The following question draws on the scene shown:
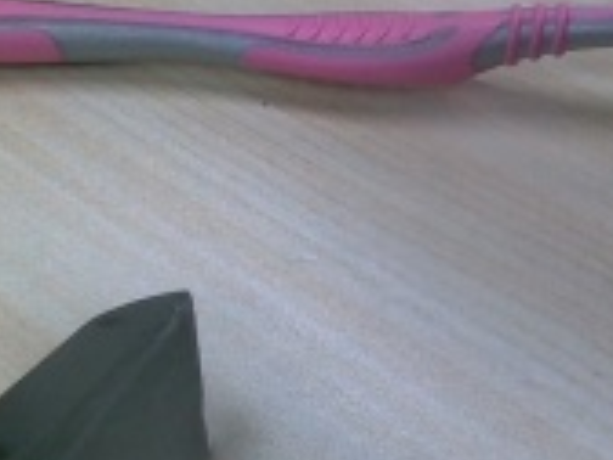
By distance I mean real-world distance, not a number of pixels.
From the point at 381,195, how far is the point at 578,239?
3.0 centimetres

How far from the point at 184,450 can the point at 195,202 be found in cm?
4.5

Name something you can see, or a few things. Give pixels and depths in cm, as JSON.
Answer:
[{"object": "toothbrush", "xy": [370, 38], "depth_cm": 12.6}]

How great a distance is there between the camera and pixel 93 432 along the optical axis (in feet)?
0.213

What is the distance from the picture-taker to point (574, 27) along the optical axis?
0.116m

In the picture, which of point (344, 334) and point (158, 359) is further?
point (344, 334)

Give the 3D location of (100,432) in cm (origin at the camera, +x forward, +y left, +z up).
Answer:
(6.6, 1.6, -1.6)

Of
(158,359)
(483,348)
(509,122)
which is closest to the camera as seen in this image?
(158,359)

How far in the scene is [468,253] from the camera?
0.372 ft

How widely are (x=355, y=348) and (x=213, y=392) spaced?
0.065 feet

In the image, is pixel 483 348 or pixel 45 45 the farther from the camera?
pixel 45 45

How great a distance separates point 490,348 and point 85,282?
0.059 m

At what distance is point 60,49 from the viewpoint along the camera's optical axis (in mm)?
142

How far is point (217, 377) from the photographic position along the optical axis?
10.9 centimetres

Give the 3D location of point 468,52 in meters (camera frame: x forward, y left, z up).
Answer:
(0.121, -0.025, 0.027)

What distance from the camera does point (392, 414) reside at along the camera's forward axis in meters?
0.102

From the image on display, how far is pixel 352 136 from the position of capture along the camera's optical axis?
128mm

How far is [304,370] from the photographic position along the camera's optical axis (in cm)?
10.7
